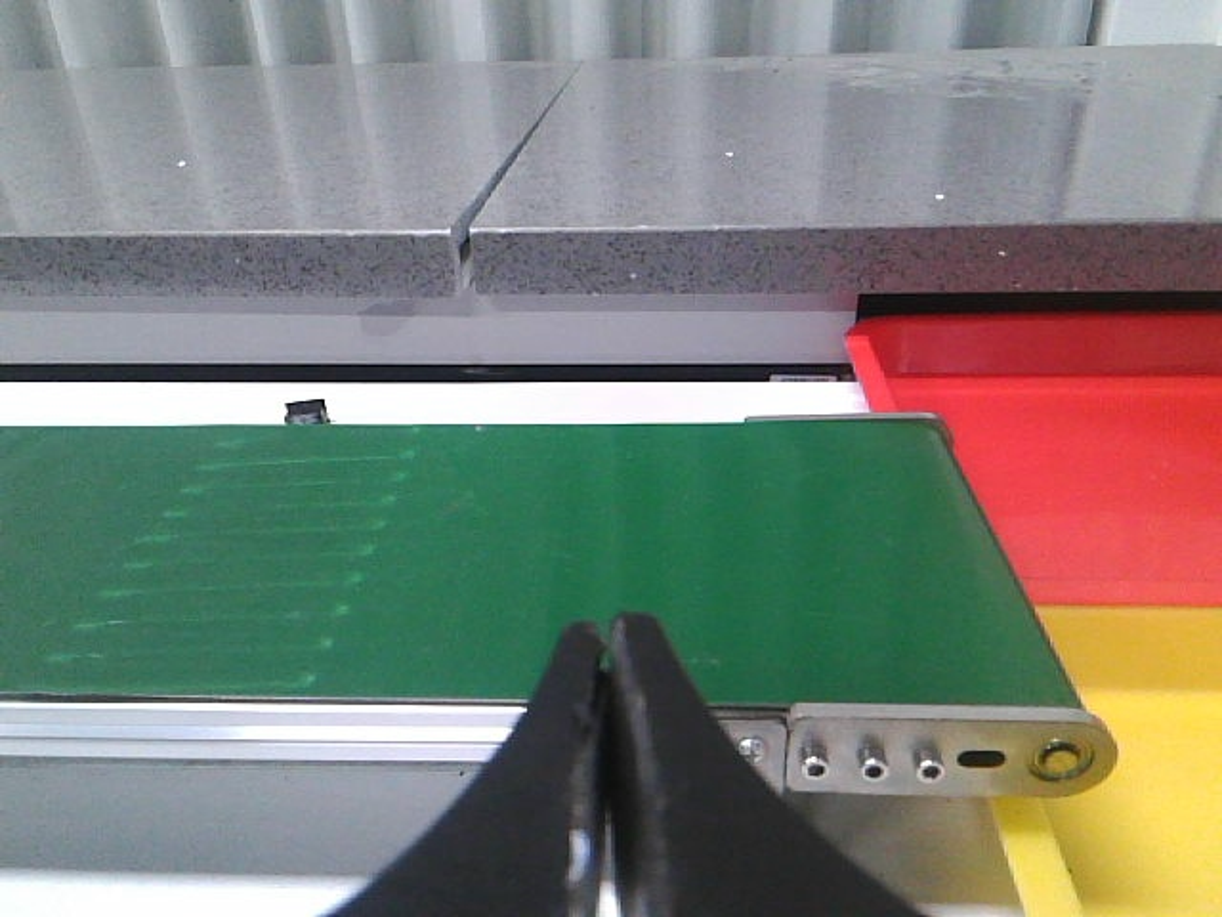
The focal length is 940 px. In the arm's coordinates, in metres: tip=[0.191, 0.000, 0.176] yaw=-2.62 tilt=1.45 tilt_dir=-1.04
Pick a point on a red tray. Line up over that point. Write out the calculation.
Red tray: at (1070, 440)
Where the gripper would land: below the picture
Error right in the picture ≈ 0.220 m
Error up in the picture ≈ 0.338 m
Picture right, in the arm's axes = (cos(yaw), sin(yaw)) = (cos(-2.62), sin(-2.62)) = (-0.867, -0.498)
Picture up, in the arm's axes = (-sin(yaw), cos(yaw)) = (0.498, -0.867)
Move = error right · picture right + error up · picture up = 0.220 · (-0.867, -0.498) + 0.338 · (0.498, -0.867) = (-0.022, -0.403) m
Target = tip + move = (0.191, 0.000) + (-0.022, -0.403) = (0.169, -0.403) m
Length of the move = √((-0.022)² + (-0.403)²) = 0.404 m
Already lined up (within 0.02 m)? 0.404 ≥ 0.02, so no
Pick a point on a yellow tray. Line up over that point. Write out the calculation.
Yellow tray: at (1144, 765)
Where the gripper would land: below the picture
Error right in the picture ≈ 0.155 m
Error up in the picture ≈ 0.132 m
Picture right, in the arm's axes = (cos(yaw), sin(yaw)) = (cos(-2.62), sin(-2.62)) = (-0.867, -0.498)
Picture up, in the arm's axes = (-sin(yaw), cos(yaw)) = (0.498, -0.867)
Move = error right · picture right + error up · picture up = 0.155 · (-0.867, -0.498) + 0.132 · (0.498, -0.867) = (-0.069, -0.192) m
Target = tip + move = (0.191, 0.000) + (-0.069, -0.192) = (0.122, -0.192) m
Length of the move = √((-0.069)² + (-0.192)²) = 0.204 m
Already lined up (within 0.02 m)? 0.204 ≥ 0.02, so no
